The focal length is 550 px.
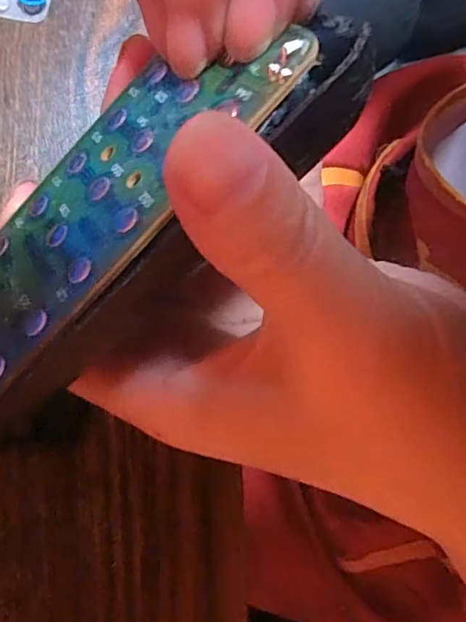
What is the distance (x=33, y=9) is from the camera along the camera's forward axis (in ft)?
0.639

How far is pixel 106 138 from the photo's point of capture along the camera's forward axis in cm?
10.7

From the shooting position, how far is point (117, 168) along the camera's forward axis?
0.332 feet

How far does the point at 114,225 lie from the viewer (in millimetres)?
95

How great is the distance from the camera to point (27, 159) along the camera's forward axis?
189mm

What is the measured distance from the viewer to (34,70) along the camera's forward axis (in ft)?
0.636

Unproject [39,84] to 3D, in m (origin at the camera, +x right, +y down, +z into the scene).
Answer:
(-0.073, -0.085, 0.194)

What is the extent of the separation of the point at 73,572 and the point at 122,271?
130 millimetres

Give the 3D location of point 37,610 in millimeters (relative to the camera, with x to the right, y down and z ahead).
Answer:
(-63, 95, 173)

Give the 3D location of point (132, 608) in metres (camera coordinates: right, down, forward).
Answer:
(-0.033, 0.094, 0.178)

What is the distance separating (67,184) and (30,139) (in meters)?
0.100

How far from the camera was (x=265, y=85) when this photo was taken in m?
0.090

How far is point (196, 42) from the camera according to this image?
95mm

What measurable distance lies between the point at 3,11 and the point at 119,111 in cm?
12.9

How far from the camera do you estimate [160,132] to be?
9.9 cm
